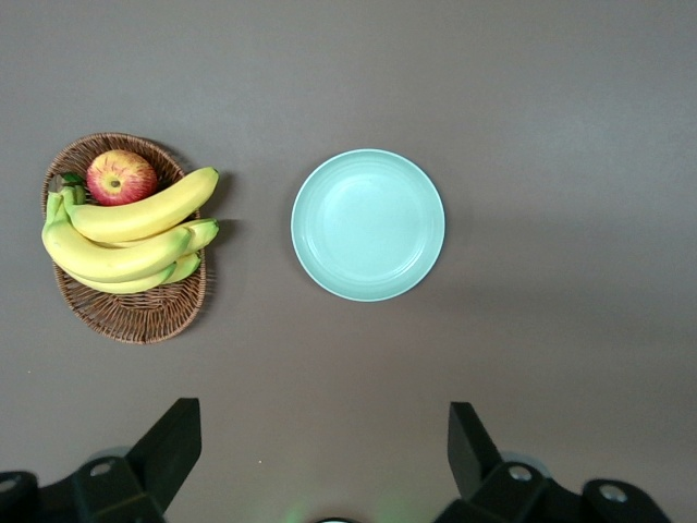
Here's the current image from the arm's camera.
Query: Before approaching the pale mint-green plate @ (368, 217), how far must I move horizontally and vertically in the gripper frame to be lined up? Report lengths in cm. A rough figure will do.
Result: To line the gripper up with the pale mint-green plate @ (368, 217) in its own frame, it should move 3 cm to the right and 9 cm up.
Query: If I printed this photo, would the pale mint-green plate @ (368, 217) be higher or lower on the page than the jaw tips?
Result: In the photo, the pale mint-green plate @ (368, 217) appears higher than the jaw tips.
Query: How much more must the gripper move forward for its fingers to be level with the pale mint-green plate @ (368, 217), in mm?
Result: The pale mint-green plate @ (368, 217) is 412 mm ahead.
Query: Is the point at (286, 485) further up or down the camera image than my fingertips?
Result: The point at (286, 485) is further down in the camera image.
